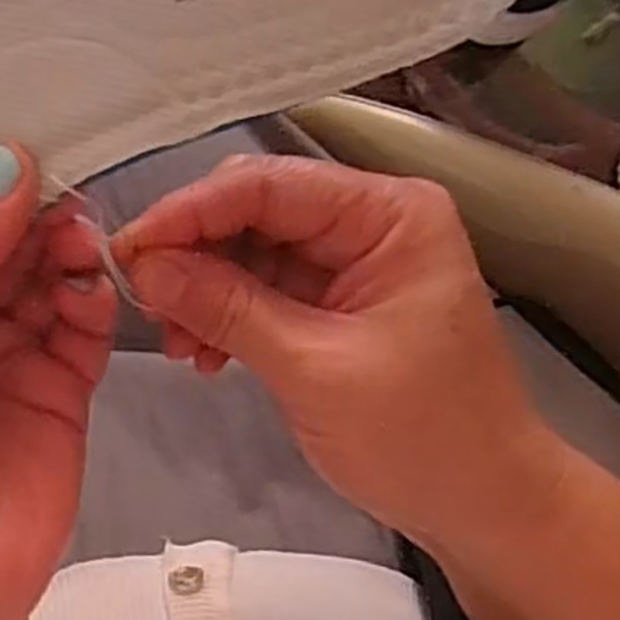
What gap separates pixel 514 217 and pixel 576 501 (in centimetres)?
27.5

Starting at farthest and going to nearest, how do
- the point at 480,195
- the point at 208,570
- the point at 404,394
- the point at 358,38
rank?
the point at 480,195 > the point at 208,570 > the point at 404,394 > the point at 358,38

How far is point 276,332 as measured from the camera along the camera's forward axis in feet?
0.746

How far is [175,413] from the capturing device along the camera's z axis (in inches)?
15.20

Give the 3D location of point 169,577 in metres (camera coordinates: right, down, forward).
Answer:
(-0.047, 0.090, 0.309)

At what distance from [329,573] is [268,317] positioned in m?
0.136

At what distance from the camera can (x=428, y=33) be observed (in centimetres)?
20.3

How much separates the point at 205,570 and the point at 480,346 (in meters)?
0.137

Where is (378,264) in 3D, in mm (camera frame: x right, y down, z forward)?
(15, -11, 232)

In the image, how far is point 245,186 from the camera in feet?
0.753

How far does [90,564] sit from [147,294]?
12.7cm

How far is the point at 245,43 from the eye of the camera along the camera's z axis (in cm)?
20.5

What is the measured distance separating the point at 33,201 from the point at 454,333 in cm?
10.2

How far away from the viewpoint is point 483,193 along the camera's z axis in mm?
502

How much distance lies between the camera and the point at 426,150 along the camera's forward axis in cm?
50.2

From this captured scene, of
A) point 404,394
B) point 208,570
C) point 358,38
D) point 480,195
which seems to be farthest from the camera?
point 480,195

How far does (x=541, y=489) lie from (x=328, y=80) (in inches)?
4.39

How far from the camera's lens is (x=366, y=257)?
0.233 m

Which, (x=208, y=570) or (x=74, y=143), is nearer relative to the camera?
(x=74, y=143)

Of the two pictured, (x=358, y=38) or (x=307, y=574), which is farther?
(x=307, y=574)

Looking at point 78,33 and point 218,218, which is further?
point 218,218

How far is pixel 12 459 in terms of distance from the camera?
0.218 metres

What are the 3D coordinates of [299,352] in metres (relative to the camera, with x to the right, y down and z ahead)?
(-0.003, 0.010, 0.224)
